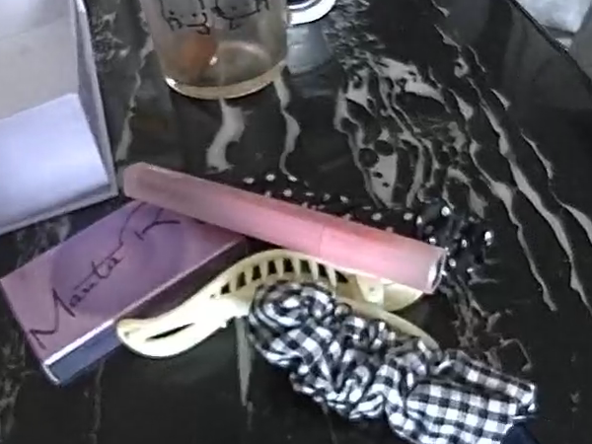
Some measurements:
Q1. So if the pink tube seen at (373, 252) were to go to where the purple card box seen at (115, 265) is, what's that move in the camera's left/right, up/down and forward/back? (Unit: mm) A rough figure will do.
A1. left: 91 mm, down: 6 mm, forward: 37 mm

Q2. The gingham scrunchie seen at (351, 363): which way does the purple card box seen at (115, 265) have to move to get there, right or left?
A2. right

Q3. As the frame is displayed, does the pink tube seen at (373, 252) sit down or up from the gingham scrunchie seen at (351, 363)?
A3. up

